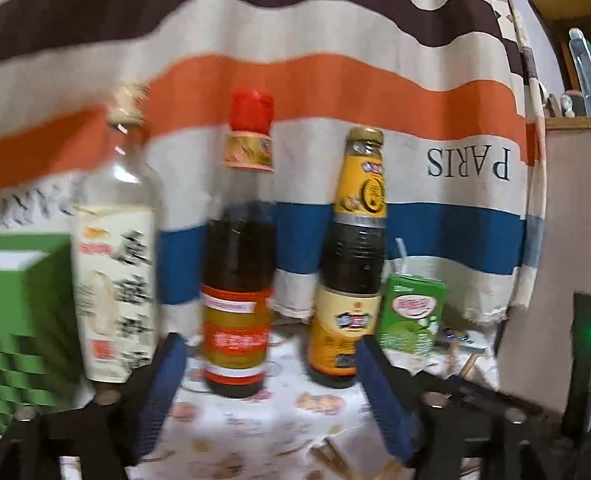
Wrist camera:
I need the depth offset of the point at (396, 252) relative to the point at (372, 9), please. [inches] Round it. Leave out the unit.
4
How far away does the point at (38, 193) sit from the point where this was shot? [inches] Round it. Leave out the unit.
9
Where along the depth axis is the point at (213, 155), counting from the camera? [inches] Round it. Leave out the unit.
9
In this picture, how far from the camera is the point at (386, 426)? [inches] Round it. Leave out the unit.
3
